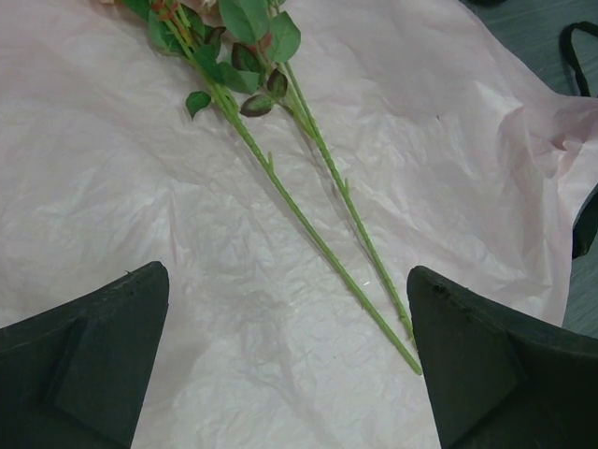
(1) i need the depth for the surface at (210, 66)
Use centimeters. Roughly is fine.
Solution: About 30 centimeters.
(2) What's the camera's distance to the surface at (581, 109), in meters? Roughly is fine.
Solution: About 0.43 meters.
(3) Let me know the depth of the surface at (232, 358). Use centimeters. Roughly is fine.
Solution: About 29 centimeters.
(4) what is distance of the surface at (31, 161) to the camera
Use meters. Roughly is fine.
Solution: About 0.26 meters.
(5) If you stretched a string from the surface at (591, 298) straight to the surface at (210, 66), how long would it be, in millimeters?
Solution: About 427 millimeters.
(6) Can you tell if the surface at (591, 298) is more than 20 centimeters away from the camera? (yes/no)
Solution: Yes.
